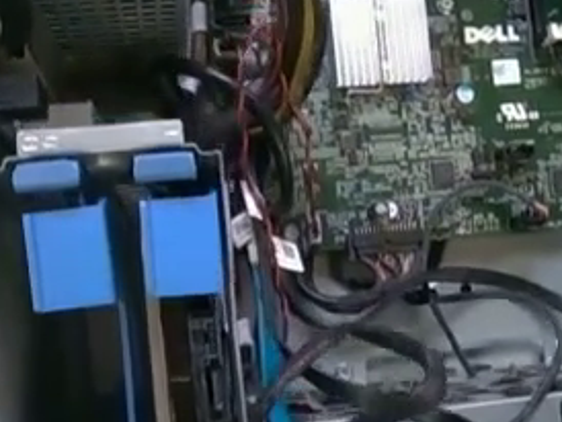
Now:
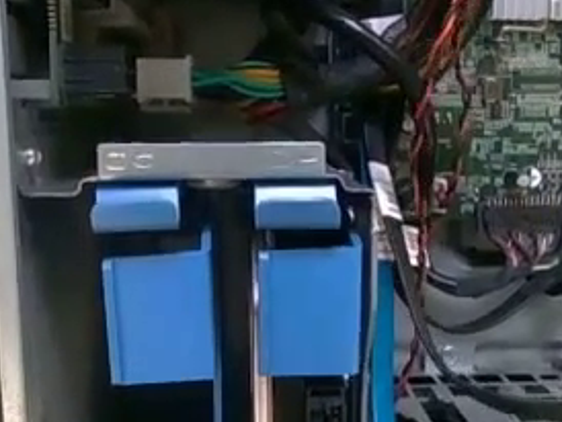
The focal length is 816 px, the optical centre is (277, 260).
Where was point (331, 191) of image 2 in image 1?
[189, 155]
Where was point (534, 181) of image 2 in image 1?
[391, 212]
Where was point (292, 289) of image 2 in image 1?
[167, 227]
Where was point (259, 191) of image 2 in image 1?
[136, 158]
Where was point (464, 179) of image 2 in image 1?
[334, 215]
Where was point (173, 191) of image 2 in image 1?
[74, 162]
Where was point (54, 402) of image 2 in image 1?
out of view
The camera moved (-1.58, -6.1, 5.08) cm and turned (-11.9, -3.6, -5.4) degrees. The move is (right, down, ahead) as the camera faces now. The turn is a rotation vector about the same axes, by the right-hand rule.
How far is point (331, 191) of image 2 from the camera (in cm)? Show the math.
Match in image 1: (189, 155)
Lens distortion: small
With the camera's turn undone = (189, 155) rotated by (11.9, 3.6, 5.4) degrees = (257, -29)
Disparity in y = -29 - 191 = -220 px
Pixels from centre = -29 - 260 = -289 px
Depth = (focal length * move down - pixels from centre * move ahead) / disparity = (816 * (-6.1) - (-289) * 5.08) / (-220) = (-4977.6 - (-1468.12)) / (-220) = -3509.48 / (-220) = 16.0 cm
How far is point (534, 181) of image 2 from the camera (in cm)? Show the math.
Match in image 1: (391, 212)
Lens distortion: small
With the camera's turn undone = (391, 212) rotated by (11.9, 3.6, 5.4) degrees = (461, 50)
Disparity in y = 50 - 181 = -131 px
Pixels from centre = 50 - 260 = -210 px
Depth = (focal length * move down - pixels from centre * move ahead) / disparity = (816 * (-6.1) - (-210) * 5.08) / (-131) = (-4977.6 - (-1066.8)) / (-131) = -3910.8 / (-131) = 29.9 cm
